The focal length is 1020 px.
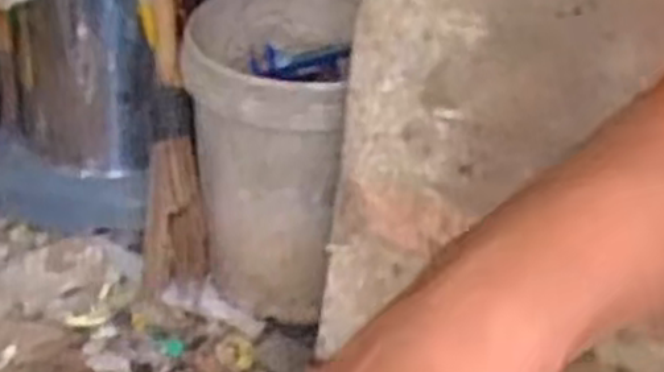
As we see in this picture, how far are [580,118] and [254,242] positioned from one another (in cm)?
51.7

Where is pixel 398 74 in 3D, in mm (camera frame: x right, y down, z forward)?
(70, -118, 1073)

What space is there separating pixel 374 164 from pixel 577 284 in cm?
84.5

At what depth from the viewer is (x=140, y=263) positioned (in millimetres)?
1412

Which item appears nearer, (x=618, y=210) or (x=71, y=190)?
(x=618, y=210)

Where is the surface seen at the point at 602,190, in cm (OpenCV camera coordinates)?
(7.2, 0.1, 27.1)

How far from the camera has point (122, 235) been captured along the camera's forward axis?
1447 millimetres

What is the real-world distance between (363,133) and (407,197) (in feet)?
0.294

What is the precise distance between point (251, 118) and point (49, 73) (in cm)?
55.0

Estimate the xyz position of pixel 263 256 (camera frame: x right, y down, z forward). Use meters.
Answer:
(-0.089, 0.092, 1.332)

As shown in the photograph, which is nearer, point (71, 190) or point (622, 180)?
point (622, 180)

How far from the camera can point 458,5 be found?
3.278 feet

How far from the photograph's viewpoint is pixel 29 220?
4.926 feet

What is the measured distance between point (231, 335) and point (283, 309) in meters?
0.083

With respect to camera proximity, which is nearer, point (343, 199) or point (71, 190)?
point (343, 199)

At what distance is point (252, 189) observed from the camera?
127.4 cm

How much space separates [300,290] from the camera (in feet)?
4.446

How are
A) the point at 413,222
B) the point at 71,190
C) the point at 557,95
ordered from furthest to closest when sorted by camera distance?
the point at 71,190
the point at 413,222
the point at 557,95

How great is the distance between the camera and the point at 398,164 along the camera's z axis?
42.39 inches

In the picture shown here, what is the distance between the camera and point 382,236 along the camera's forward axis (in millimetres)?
1114

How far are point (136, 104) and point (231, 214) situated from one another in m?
0.224

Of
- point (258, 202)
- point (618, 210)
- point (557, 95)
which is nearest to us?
point (618, 210)

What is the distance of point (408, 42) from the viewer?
41.61 inches
